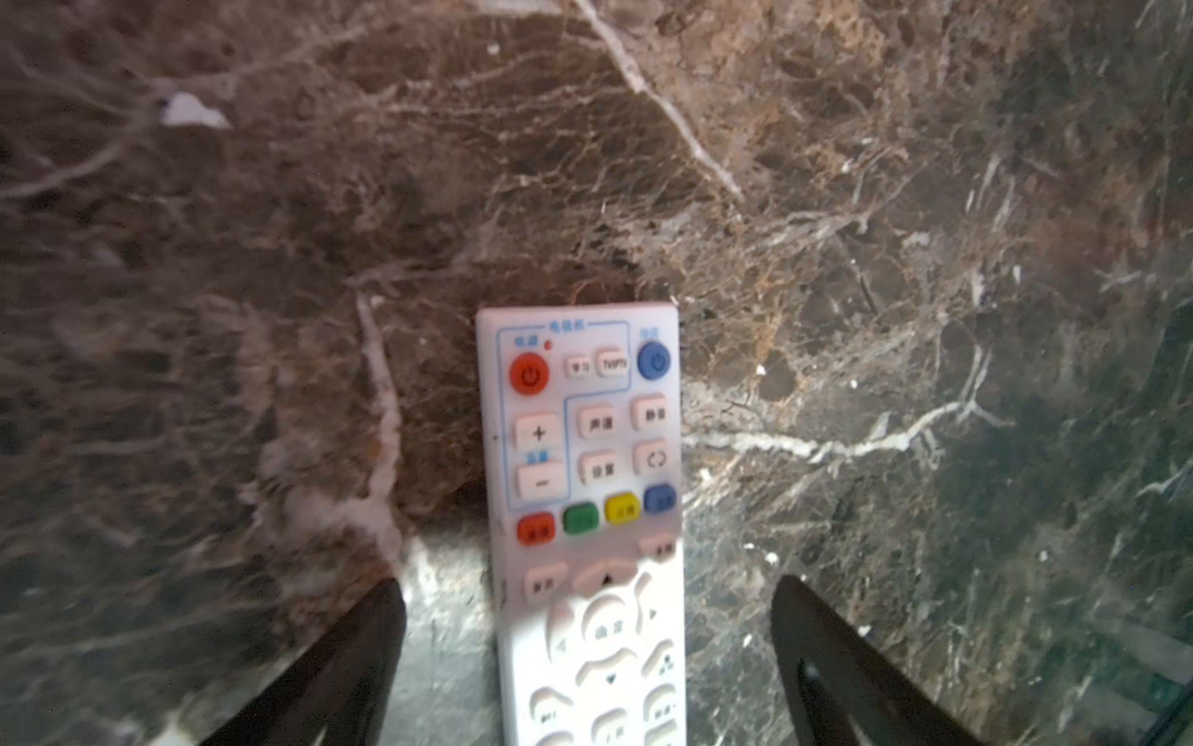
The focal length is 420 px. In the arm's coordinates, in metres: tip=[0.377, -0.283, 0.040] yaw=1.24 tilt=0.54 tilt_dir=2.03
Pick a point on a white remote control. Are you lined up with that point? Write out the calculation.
White remote control: pixel (578, 366)
Spot straight below the gripper: (567, 581)
Offset right in the image ≈ 0.002 m
Offset up in the image ≈ 0.048 m
Image right, in the arm's axes = (cos(yaw), sin(yaw)) = (cos(1.24), sin(1.24)) = (0.325, 0.946)
Image up, in the arm's axes = (-sin(yaw), cos(yaw)) = (-0.946, 0.325)
Move = offset right × image right + offset up × image up = 0.002 × (0.325, 0.946) + 0.048 × (-0.946, 0.325) = (-0.045, 0.017) m
Target = tip + move = (0.377, -0.283) + (-0.045, 0.017) = (0.332, -0.266) m
Length of the move = √((-0.045)² + 0.017²) = 0.048 m
Lined up (within 0.02 m)? 0.048 ≥ 0.02, so no
